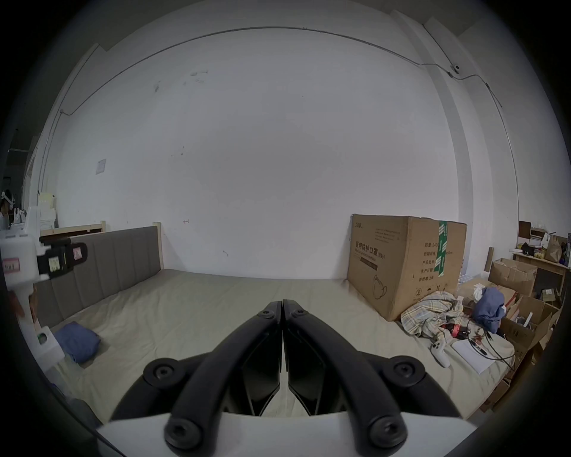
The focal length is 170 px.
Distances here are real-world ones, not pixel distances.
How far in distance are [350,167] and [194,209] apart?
1188 mm

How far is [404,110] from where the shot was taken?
1.10 meters

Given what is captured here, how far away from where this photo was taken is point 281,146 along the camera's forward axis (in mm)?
1109

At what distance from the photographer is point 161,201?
111.4 centimetres

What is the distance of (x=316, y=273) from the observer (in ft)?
3.93

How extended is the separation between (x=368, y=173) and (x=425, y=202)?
66.1 centimetres

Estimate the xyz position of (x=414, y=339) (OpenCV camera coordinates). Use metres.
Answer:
(0.524, 0.448, 0.454)

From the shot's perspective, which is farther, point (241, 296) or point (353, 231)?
point (353, 231)

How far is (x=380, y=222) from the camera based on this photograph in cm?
79.7

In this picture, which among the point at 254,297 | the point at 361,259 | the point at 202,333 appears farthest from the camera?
the point at 361,259

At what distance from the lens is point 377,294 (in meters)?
0.76

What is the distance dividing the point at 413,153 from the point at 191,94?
2054 millimetres

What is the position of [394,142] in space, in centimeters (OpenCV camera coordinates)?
(91.9, -73.2, 111.8)

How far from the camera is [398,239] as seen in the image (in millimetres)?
637

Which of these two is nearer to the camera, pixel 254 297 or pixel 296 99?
pixel 254 297

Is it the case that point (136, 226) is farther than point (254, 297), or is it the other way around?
point (136, 226)

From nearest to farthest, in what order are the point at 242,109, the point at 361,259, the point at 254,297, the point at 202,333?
the point at 202,333
the point at 254,297
the point at 361,259
the point at 242,109

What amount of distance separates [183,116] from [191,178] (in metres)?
0.61

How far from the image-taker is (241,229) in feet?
3.79

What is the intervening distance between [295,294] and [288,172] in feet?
2.62

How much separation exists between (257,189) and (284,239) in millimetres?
393

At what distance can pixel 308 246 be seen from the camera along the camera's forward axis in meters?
1.18

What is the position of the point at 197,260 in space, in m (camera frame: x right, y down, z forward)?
(-0.666, 0.239, 1.163)
